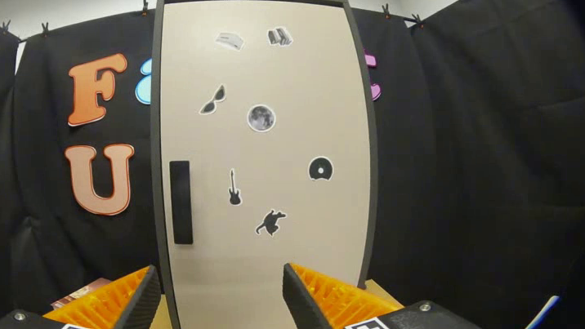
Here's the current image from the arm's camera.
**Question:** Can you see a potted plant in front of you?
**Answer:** No, there is no potted plant in view.

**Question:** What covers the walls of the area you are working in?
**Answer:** black fabric curtains

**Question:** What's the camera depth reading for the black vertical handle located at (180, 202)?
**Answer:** 370 mm

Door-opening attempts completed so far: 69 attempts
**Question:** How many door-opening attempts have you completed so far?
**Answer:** I have completed 69 door-opening attempts so far.

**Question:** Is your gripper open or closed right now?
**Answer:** open

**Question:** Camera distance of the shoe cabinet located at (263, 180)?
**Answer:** 413 mm

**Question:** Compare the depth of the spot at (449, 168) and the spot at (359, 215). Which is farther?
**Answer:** The spot at (449, 168)

